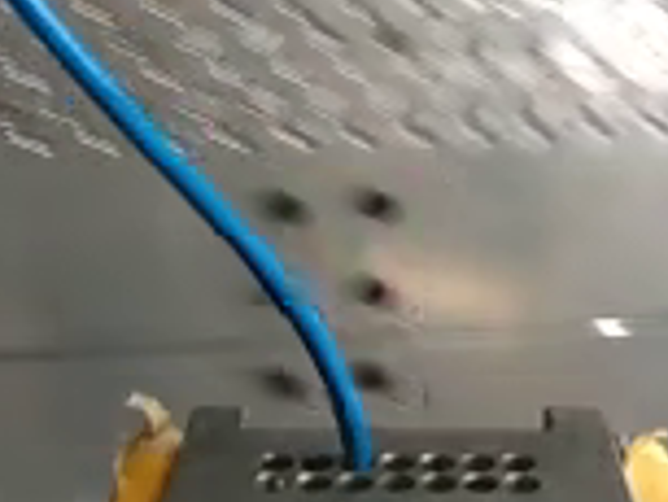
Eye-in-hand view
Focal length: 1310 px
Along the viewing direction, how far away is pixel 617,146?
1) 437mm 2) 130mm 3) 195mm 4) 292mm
1) 437mm
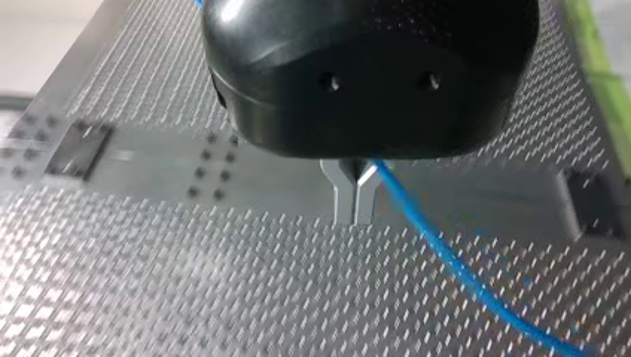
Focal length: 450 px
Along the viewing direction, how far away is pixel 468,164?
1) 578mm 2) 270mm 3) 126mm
1) 578mm
